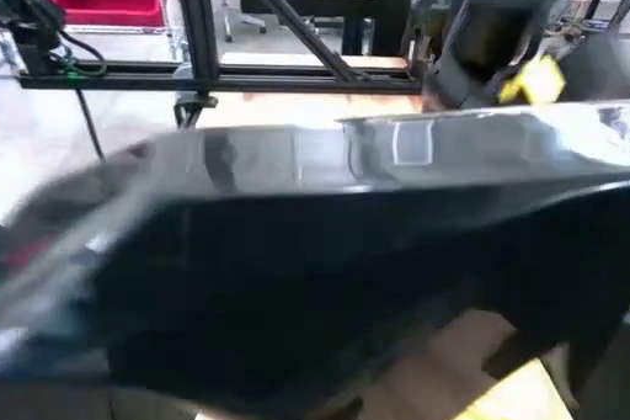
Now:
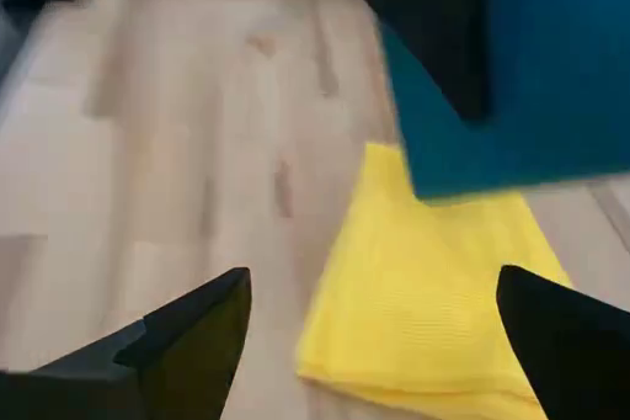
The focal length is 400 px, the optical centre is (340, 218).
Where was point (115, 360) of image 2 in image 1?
on the gripper
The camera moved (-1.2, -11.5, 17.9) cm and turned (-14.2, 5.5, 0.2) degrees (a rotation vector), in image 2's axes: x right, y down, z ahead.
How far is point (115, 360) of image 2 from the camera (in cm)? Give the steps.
Match in image 1: it moves with the camera, so can't triangulate
Depth by eye ≈ 5.7 cm
